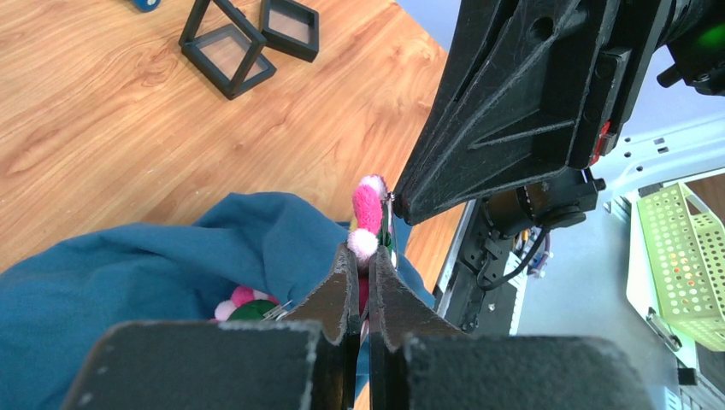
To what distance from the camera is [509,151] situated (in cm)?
15.8

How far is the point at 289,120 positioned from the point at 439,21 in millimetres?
399

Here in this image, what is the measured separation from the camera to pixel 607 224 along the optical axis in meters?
0.705

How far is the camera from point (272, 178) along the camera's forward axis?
369 millimetres

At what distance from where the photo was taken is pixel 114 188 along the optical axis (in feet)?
0.959

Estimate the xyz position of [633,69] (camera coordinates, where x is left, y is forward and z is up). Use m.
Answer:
(-0.102, 0.141, 0.054)

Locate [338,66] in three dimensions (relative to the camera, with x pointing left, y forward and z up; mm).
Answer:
(39, 479, 185)

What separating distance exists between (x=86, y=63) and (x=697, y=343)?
3.339 feet

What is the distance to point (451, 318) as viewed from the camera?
422mm

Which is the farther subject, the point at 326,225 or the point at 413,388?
the point at 326,225

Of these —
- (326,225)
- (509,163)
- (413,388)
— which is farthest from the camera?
(326,225)

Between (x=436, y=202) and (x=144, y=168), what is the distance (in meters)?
0.273

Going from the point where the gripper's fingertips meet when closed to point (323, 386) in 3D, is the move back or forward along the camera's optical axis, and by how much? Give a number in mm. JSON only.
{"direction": "back", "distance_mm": 113}

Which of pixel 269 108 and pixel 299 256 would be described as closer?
pixel 299 256

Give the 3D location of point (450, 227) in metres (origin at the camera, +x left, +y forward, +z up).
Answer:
(-0.104, 0.475, -0.025)

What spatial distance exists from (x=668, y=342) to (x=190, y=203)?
2.620 ft

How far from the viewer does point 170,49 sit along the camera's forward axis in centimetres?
36.2

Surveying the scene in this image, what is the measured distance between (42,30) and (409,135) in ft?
1.264

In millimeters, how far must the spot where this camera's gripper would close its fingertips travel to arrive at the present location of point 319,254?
105

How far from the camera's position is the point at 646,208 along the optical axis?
2.513 ft

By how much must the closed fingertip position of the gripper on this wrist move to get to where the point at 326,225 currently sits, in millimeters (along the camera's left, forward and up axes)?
(30, 117, 5)

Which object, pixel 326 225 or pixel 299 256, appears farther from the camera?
pixel 326 225

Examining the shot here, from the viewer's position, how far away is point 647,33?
133 millimetres

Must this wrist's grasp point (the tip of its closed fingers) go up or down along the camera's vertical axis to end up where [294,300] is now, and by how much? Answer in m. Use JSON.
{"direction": "down", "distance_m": 0.038}

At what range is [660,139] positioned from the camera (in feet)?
1.211

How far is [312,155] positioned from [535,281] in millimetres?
360

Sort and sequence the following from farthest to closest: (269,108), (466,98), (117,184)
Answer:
1. (269,108)
2. (117,184)
3. (466,98)
